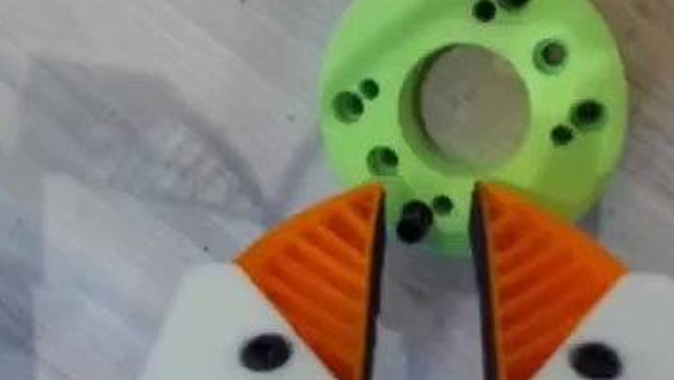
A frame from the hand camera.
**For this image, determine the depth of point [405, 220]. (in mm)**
216 millimetres

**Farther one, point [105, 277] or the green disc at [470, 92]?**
Point [105, 277]

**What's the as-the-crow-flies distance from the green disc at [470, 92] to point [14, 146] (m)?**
0.18 metres

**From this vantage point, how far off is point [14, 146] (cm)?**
28 centimetres

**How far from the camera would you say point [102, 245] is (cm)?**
28 centimetres

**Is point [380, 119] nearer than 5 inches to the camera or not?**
No

